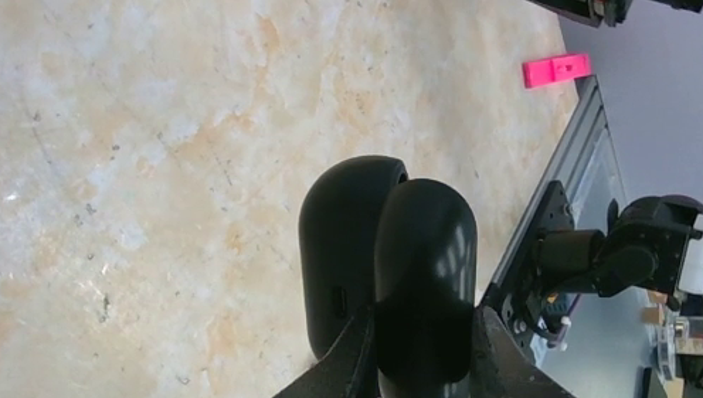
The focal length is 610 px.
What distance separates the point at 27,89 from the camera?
0.815 feet

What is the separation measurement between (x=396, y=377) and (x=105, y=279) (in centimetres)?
16.8

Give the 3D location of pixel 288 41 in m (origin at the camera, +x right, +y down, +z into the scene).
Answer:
(-0.034, -0.087, 0.357)

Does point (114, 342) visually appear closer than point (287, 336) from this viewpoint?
Yes

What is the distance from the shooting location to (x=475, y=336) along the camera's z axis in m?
0.125

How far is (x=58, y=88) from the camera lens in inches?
10.12

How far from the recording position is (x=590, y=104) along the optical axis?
2.494 feet

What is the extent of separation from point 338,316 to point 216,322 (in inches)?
6.24

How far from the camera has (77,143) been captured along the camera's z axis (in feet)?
0.856

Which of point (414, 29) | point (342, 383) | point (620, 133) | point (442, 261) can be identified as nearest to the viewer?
point (342, 383)

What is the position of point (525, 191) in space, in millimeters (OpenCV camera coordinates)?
(173, -7, 596)

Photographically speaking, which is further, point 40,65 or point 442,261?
point 40,65

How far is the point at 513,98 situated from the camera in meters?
0.587

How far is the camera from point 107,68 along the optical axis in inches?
10.77

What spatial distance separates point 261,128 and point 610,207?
0.579m

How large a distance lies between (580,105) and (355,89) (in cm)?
43.9

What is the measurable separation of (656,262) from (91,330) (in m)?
0.425

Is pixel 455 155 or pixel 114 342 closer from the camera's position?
pixel 114 342

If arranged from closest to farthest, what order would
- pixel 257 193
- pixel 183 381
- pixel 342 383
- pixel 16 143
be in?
pixel 342 383, pixel 16 143, pixel 183 381, pixel 257 193

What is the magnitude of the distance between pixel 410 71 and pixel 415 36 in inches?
1.18

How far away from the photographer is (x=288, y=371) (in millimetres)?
339

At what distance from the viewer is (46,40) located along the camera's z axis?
25.5 cm

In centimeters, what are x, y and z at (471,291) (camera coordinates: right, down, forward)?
(2.7, 2.1, 13.6)
